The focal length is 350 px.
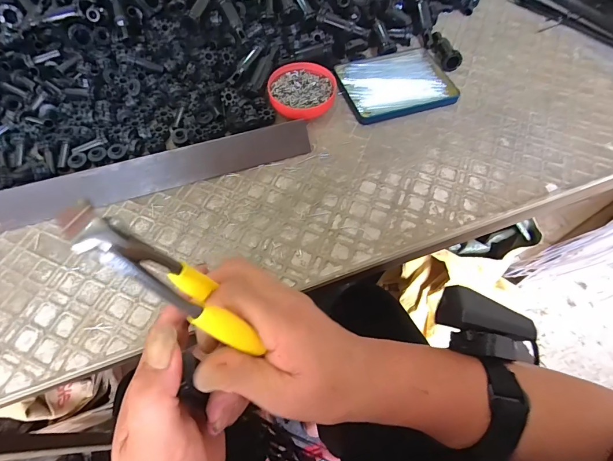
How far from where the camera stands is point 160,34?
430mm

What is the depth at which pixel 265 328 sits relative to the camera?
0.611 ft

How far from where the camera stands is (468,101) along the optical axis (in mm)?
434

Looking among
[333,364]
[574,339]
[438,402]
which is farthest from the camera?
[574,339]

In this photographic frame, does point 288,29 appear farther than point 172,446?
Yes

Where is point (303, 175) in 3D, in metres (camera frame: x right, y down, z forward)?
(-0.003, -0.057, 0.369)

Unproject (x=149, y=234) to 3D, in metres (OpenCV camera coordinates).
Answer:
(-0.147, 0.004, 0.331)

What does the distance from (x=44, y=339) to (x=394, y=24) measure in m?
0.54

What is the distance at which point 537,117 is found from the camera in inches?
16.73

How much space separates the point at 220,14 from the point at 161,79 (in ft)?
0.35

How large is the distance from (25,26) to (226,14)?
0.24 m

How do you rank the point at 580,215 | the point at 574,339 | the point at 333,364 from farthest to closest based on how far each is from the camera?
the point at 574,339
the point at 580,215
the point at 333,364

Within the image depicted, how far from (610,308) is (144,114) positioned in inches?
38.50

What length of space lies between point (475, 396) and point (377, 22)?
44.9cm

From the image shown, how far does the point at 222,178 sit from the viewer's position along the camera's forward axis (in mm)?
366

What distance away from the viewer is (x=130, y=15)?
415 mm

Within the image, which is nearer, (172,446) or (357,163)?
(172,446)

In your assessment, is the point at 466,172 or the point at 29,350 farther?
the point at 466,172

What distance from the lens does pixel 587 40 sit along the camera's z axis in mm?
530

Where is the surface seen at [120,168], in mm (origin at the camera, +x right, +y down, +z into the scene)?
(-180, -60, 342)

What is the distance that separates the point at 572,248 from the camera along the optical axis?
767mm

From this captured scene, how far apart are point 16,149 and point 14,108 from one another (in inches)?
2.87

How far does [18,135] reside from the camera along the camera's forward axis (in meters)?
0.37
